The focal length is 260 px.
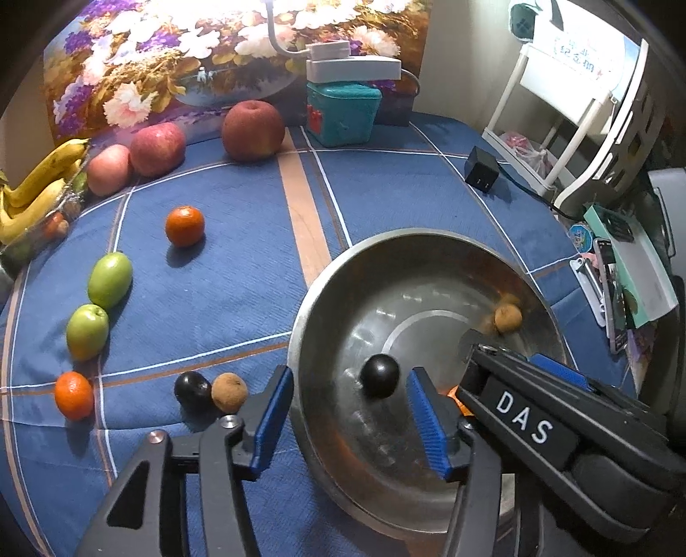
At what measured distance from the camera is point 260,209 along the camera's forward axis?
0.226m

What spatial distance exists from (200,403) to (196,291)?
89 mm

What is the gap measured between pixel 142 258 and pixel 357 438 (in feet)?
0.772

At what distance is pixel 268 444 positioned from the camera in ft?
0.250

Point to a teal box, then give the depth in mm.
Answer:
(341,114), 255 mm

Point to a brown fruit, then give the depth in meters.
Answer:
[230,391], 0.138 meters

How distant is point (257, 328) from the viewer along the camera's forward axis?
176 millimetres

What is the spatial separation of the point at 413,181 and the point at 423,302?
16.3 cm

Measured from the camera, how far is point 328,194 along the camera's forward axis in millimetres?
248

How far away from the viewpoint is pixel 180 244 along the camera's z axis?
187 millimetres

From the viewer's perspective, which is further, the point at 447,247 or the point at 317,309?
the point at 447,247

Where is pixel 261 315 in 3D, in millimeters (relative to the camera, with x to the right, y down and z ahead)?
(-61, 10, 181)

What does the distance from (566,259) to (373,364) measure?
0.346 metres

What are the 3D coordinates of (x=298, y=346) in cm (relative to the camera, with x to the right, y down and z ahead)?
(-2.7, 2.5, 14.4)

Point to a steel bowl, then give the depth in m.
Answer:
[317, 296], 0.159 m

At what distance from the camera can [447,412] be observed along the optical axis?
0.082 m

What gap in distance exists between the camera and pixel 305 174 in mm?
259

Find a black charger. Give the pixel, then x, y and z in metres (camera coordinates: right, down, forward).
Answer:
(481,169), at (0.177, -0.174, 0.282)

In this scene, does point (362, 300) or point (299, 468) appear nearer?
point (299, 468)

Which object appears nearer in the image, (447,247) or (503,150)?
(447,247)

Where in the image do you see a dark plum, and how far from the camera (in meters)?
[380,376], 0.157 meters

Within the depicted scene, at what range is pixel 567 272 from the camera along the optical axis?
271 millimetres
